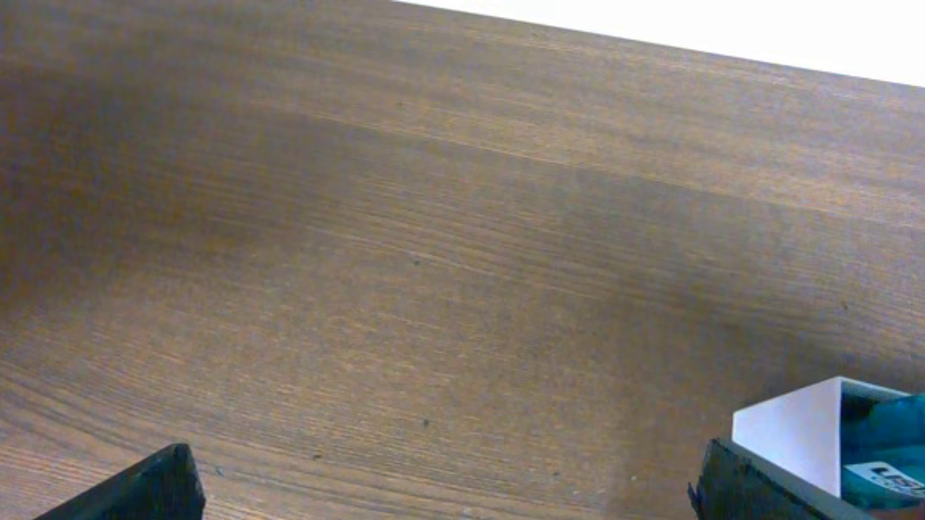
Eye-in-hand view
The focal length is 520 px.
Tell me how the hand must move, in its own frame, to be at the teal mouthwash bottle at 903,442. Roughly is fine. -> The gripper should go 18 cm right, 8 cm down and 9 cm forward.
